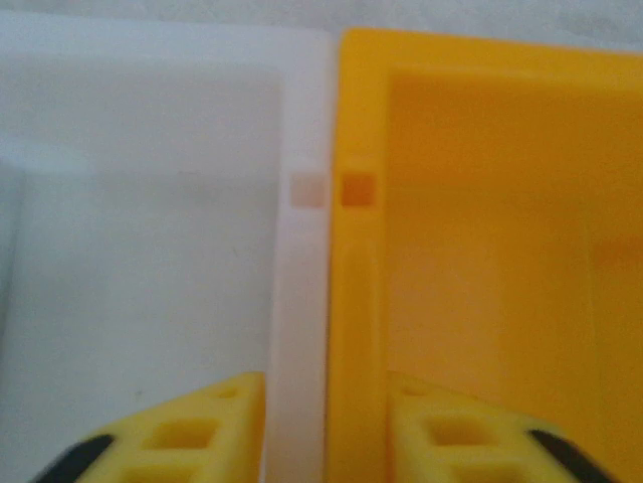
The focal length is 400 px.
- From this vantage point, how far off is the orange bin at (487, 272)?
- Around 15.3 cm.
- Could you tell me how far to the left or right the orange bin is from the fingers?
- 6.6 cm to the right.
